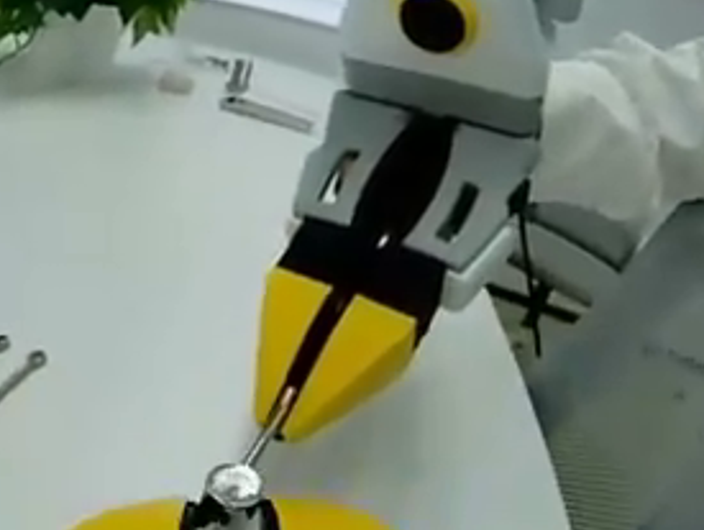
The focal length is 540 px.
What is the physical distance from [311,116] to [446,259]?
2.712 ft

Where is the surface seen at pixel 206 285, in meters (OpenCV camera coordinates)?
(-0.086, 0.012, 0.311)

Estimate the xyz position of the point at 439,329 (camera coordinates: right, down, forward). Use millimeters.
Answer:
(59, 42, 361)

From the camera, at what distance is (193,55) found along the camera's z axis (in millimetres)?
1376

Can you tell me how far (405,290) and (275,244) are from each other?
0.247m

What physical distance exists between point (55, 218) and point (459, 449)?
11.31 inches

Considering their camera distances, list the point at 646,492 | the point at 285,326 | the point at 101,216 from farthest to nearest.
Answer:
1. the point at 101,216
2. the point at 646,492
3. the point at 285,326

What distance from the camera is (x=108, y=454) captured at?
0.177 metres

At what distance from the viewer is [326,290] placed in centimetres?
16.3

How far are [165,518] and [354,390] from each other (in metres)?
0.069

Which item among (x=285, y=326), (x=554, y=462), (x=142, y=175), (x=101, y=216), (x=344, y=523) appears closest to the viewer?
(x=344, y=523)

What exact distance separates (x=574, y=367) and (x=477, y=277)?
185 mm

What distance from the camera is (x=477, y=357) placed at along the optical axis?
1.128 feet

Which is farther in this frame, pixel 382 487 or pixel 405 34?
pixel 382 487

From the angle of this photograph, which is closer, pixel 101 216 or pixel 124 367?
pixel 124 367

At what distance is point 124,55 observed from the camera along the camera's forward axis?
1095 millimetres

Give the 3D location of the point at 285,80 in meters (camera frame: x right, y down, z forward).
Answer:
(-0.153, -0.463, 1.305)

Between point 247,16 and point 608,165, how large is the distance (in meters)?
2.224

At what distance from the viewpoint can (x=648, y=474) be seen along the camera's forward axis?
9.71 inches

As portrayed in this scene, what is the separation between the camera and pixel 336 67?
7.337ft

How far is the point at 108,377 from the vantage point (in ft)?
0.701

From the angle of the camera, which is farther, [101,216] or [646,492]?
[101,216]

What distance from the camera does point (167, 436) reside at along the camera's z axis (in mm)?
198
